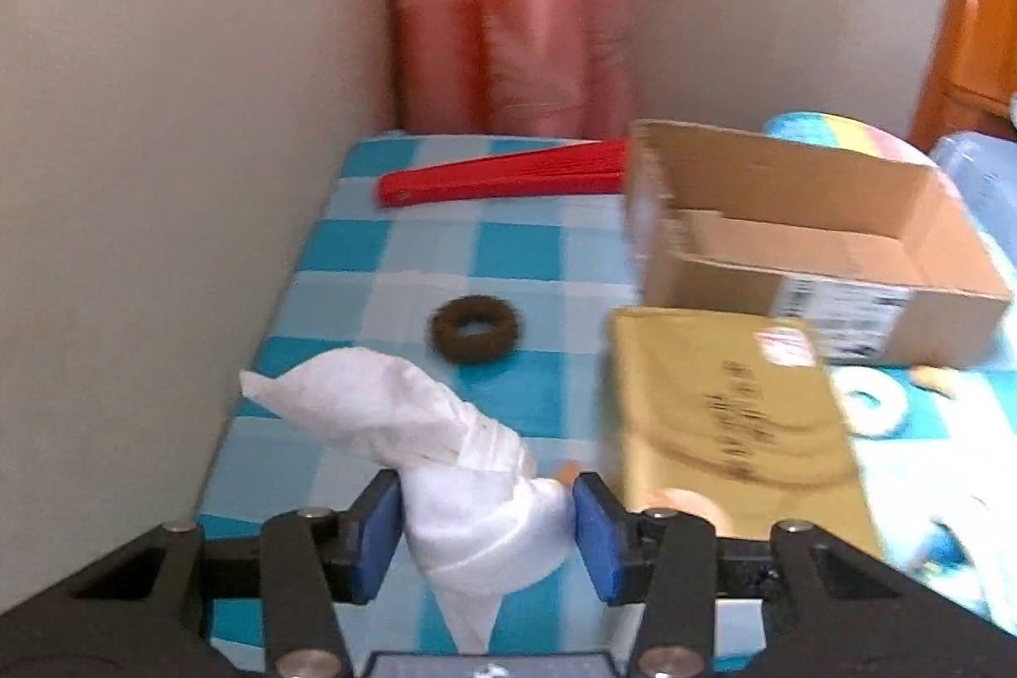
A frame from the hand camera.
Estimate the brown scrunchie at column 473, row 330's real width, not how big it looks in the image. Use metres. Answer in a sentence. Width-wise, the brown scrunchie at column 473, row 330 comes in at 0.05 metres.
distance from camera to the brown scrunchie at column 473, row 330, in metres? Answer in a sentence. The estimated depth of the brown scrunchie at column 473, row 330 from the camera is 0.33 metres.
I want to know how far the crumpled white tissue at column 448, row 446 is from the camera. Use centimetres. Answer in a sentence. Relative to the camera, the crumpled white tissue at column 448, row 446 sits at a depth of 14 centimetres.
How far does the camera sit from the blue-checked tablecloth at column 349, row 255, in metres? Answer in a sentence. In this image, the depth of the blue-checked tablecloth at column 349, row 255 is roughly 0.38 metres.
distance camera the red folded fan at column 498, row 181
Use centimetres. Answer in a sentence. The camera sees the red folded fan at column 498, row 181 at a depth of 42 centimetres.
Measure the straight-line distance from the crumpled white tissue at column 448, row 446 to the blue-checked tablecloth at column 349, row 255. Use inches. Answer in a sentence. Taking depth into account, the crumpled white tissue at column 448, row 446 and the blue-checked tablecloth at column 349, row 255 are 10 inches apart.
